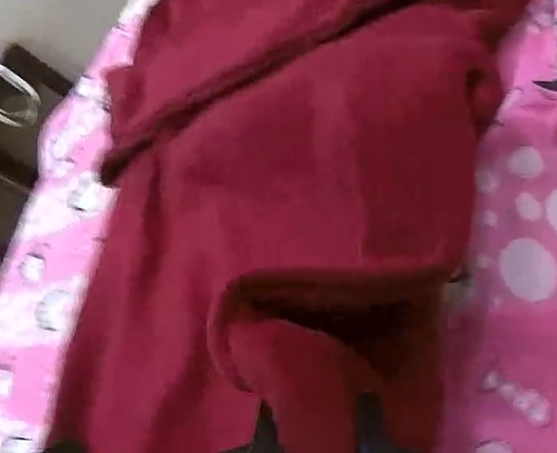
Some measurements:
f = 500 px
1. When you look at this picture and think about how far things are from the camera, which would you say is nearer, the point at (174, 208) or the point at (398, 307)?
the point at (398, 307)
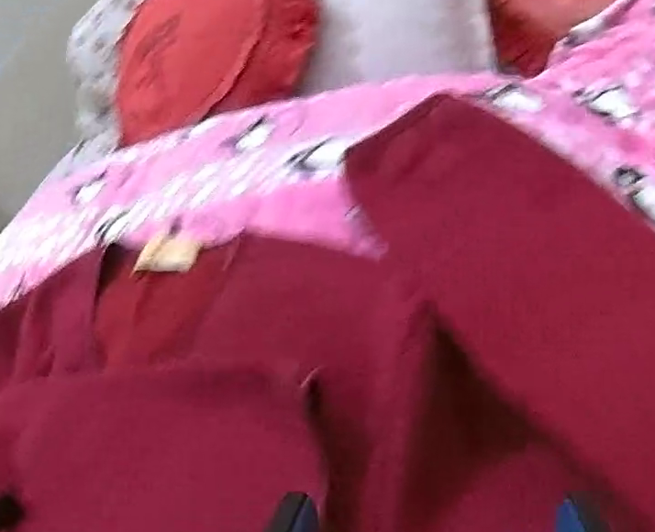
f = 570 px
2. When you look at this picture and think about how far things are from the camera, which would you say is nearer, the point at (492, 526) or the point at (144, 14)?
the point at (492, 526)
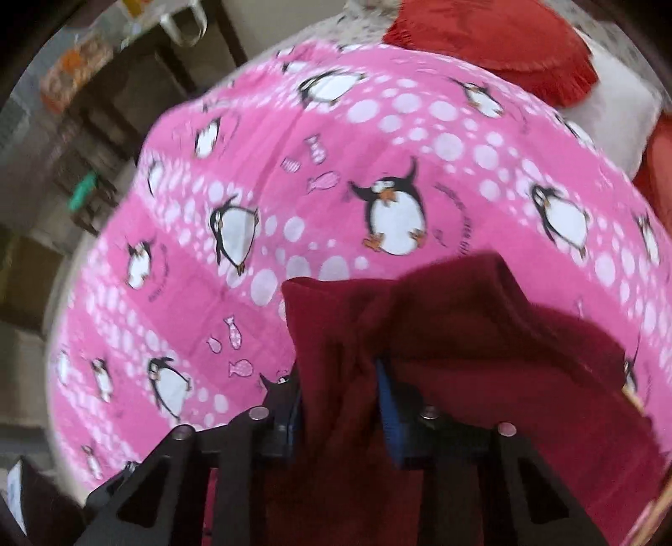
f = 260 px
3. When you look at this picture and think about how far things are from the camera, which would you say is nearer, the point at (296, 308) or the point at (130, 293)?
the point at (296, 308)
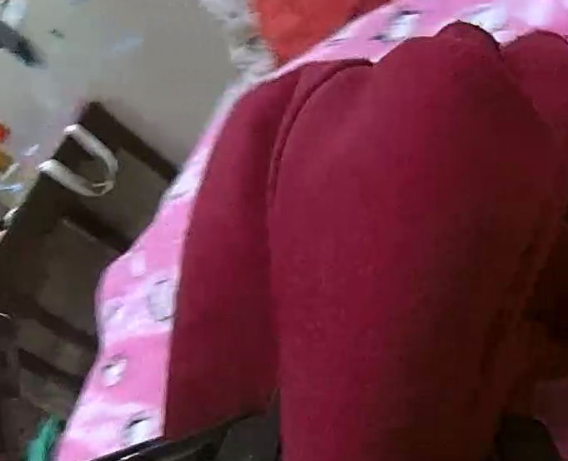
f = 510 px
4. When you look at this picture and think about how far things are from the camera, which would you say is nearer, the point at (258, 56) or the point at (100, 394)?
the point at (100, 394)
